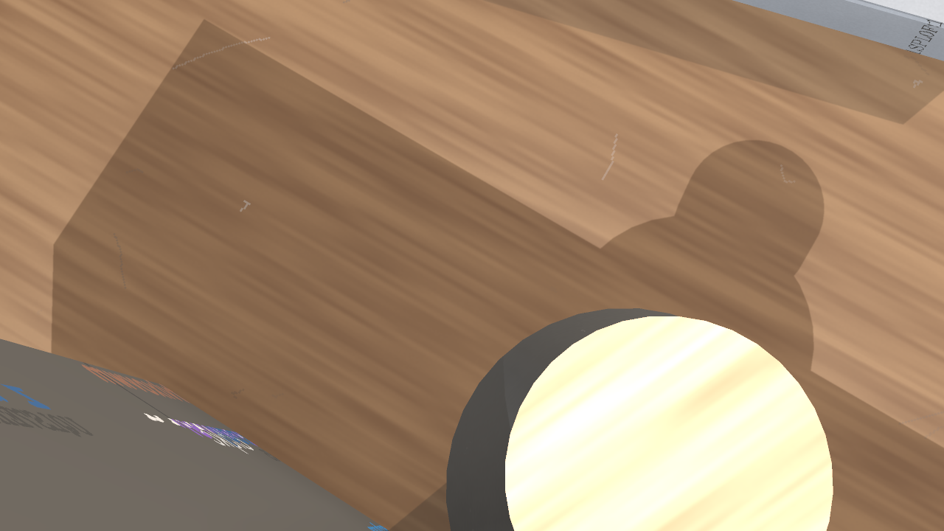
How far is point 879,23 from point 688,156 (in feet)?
0.208

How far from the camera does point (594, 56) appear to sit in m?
0.365

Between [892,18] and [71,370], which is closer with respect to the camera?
[71,370]

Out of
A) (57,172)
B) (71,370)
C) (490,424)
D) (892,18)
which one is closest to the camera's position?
(490,424)

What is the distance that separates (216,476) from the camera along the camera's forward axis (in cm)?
25.2

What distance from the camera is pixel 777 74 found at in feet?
1.180

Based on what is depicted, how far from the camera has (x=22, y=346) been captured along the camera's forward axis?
0.264 m

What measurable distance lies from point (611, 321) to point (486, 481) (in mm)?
35

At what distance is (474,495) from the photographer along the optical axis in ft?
0.629

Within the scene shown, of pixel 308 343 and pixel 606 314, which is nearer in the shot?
pixel 606 314

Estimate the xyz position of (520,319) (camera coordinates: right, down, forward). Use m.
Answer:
(0.014, 0.015, 0.353)

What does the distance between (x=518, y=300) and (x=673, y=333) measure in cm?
23.6

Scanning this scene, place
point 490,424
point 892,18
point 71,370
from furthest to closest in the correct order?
point 892,18
point 71,370
point 490,424

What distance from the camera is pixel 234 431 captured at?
13.84 inches

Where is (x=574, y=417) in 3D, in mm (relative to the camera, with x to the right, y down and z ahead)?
(10, 14, 117)

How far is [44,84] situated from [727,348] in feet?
1.011

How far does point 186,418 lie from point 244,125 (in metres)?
0.098

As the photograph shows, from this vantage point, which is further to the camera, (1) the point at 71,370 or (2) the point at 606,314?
(1) the point at 71,370

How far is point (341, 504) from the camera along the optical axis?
0.337 m

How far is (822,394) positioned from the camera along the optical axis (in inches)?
13.47

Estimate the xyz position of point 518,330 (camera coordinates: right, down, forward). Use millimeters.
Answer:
(13, 18, 352)

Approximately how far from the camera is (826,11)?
351 mm

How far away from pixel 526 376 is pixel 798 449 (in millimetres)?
79
